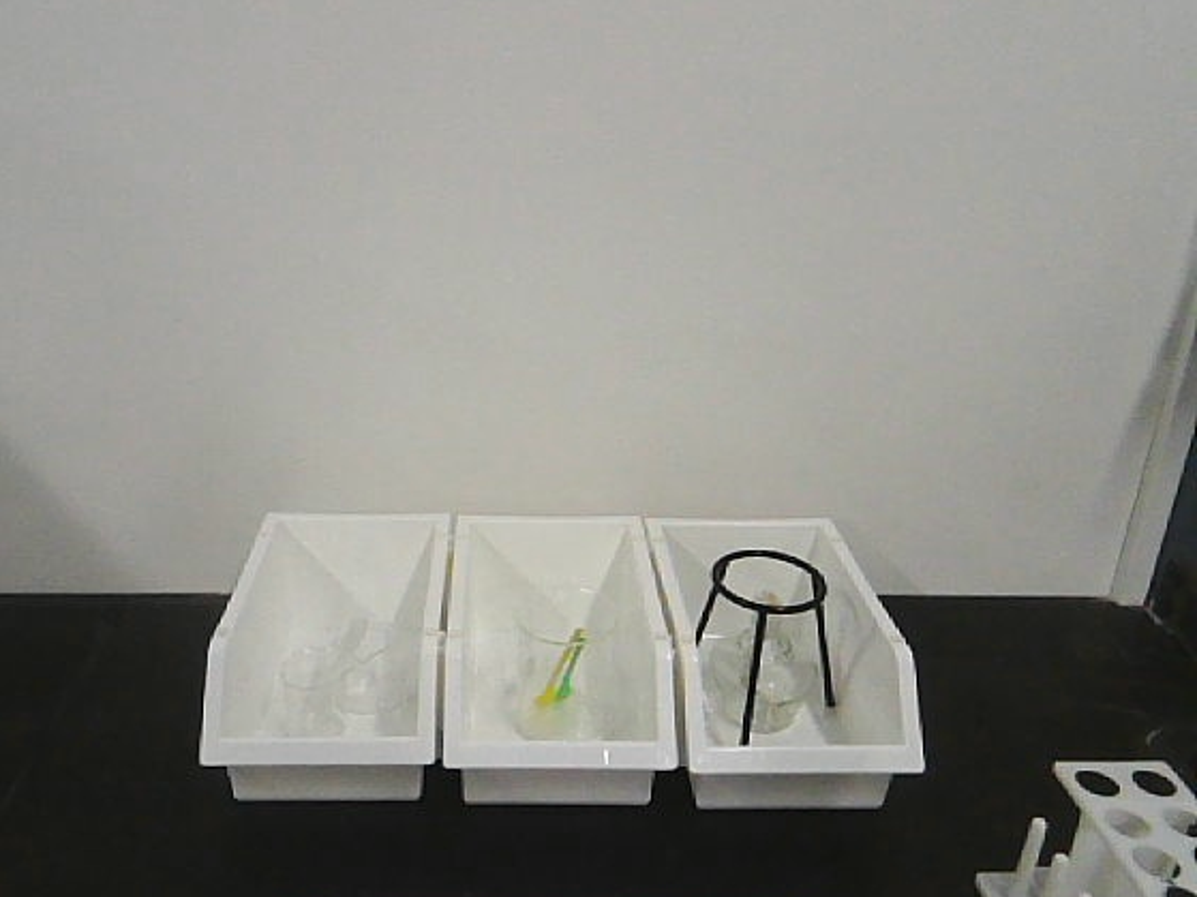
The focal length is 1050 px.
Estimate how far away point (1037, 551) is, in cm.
96.1
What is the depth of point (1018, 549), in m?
0.962
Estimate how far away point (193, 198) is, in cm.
83.4
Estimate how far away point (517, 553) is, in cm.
87.9
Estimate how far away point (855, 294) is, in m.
0.864
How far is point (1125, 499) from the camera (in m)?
0.929
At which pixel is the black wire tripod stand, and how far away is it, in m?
(821, 576), 0.846 m
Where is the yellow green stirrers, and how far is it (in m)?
(557, 690), 0.816 m
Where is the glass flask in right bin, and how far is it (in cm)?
(780, 701), 81.3 cm
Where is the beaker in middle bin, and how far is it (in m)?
(555, 624), 0.893 m
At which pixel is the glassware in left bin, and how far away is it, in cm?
(317, 692), 82.4 cm
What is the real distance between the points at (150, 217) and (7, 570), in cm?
36.8
